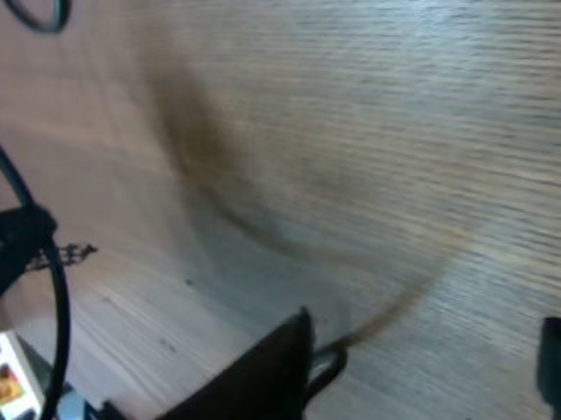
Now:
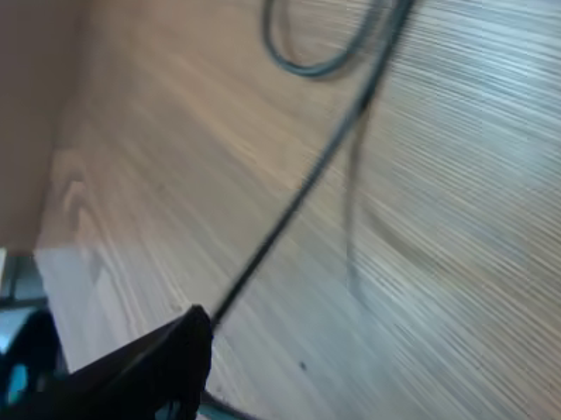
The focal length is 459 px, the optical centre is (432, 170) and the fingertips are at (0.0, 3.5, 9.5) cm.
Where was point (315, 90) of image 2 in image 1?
[65, 39]
